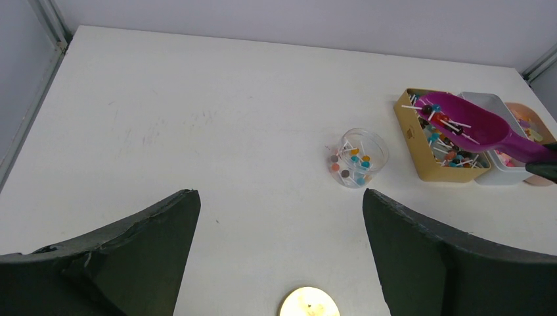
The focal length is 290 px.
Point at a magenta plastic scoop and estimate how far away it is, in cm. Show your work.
Pixel: (490, 131)
Edge pixels: (476, 152), (494, 114)
Apparent span = sqrt((494 - 476)^2 + (152 - 114)^2) = 42 px
Physical span ≈ 5.7 cm
Distance = focal length * physical span / apparent span = 290 * 5.7 / 42 = 39.4 cm
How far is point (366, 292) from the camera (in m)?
0.40
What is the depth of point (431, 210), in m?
0.49
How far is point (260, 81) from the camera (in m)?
0.59
